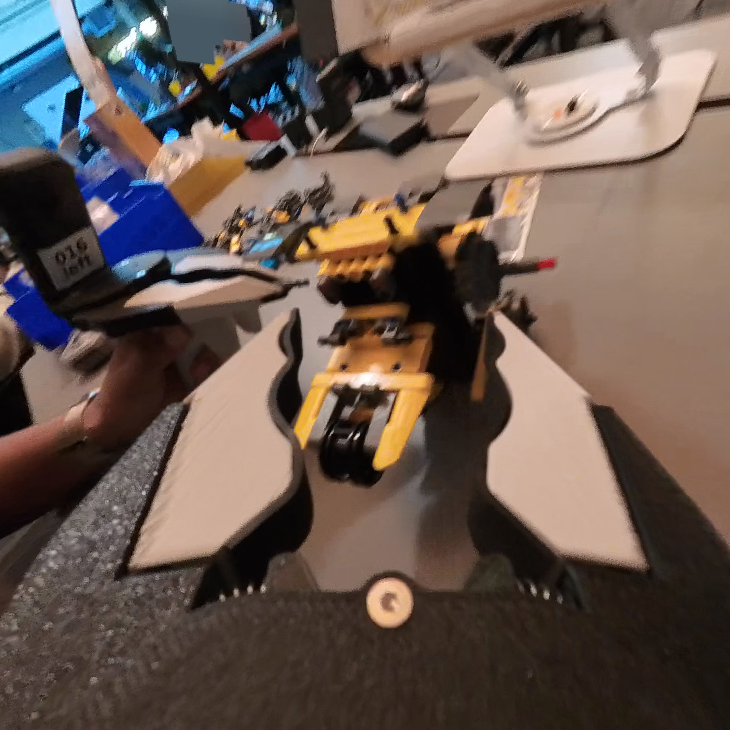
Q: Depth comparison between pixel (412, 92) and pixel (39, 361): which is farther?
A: pixel (39, 361)
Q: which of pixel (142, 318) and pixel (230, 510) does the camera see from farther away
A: pixel (142, 318)
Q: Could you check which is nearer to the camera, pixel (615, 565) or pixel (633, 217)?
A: pixel (615, 565)
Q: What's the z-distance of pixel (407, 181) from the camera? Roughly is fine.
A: 47cm
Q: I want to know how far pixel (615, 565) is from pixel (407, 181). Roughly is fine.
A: 48cm
